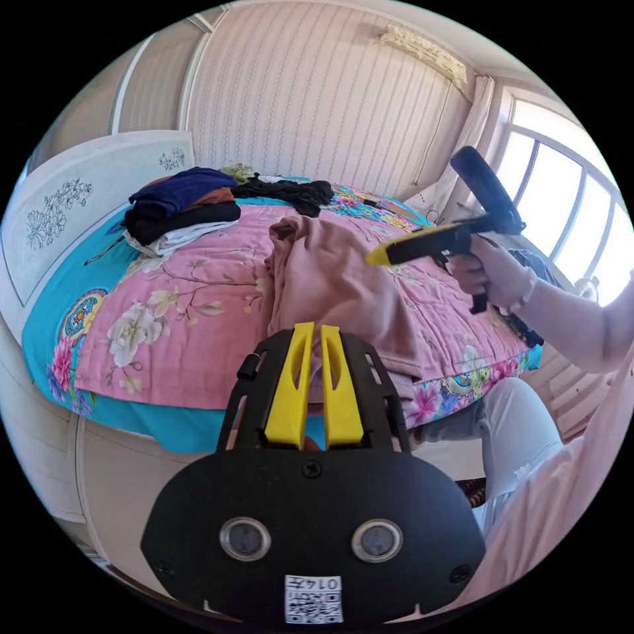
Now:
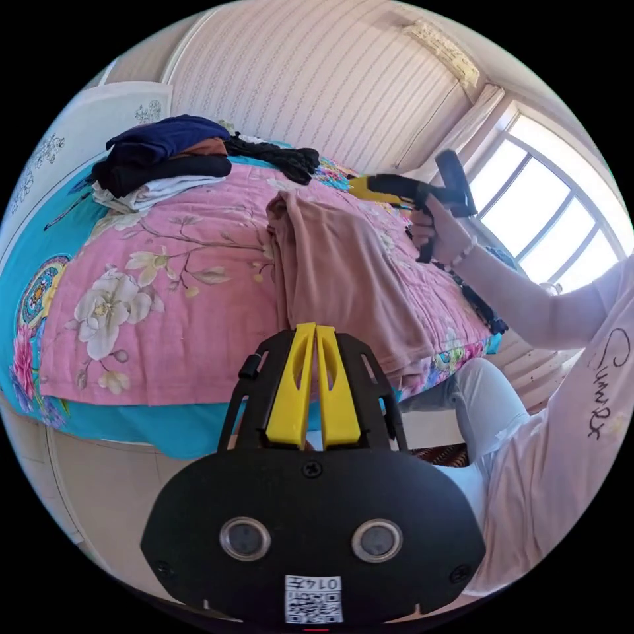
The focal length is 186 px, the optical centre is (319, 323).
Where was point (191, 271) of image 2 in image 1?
[194, 305]
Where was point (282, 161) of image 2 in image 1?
[295, 197]
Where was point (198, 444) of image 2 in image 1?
[184, 441]
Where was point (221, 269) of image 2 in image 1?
[218, 303]
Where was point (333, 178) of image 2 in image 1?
[349, 206]
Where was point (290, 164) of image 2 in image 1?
[301, 200]
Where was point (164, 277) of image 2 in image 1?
[174, 310]
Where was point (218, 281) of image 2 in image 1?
[214, 313]
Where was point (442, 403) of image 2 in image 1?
[470, 431]
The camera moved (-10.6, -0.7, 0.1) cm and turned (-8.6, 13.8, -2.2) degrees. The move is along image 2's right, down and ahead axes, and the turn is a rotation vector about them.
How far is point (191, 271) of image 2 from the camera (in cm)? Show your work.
Match in image 1: (194, 305)
Lens distortion: too large to triangulate
Depth by eye ≈ 22.5 cm
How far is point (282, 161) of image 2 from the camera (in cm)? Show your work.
Match in image 1: (295, 197)
Lens distortion: too large to triangulate
Depth by eye ≈ 64.1 cm
